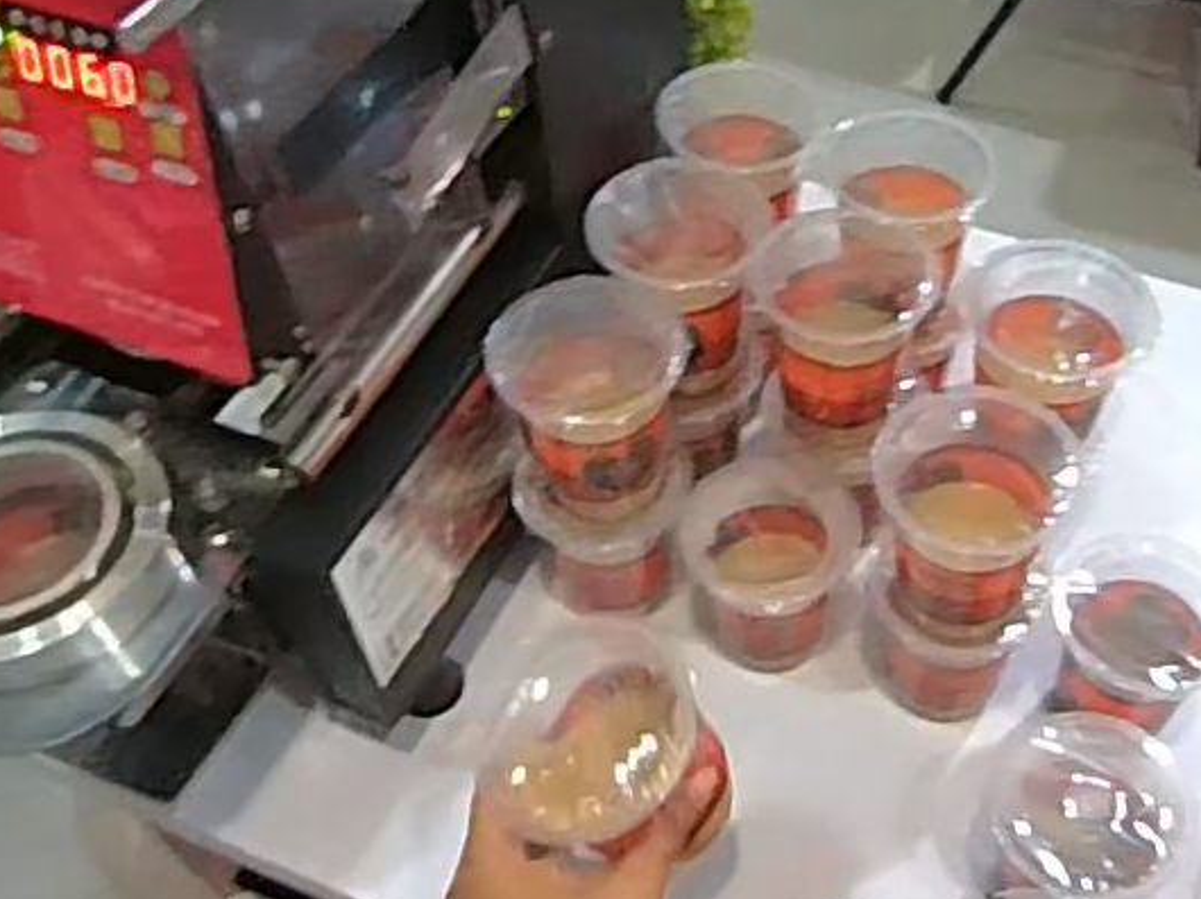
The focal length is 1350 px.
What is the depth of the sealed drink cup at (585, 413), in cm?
66.6
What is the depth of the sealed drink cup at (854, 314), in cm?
69.0
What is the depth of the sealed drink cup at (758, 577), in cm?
72.9
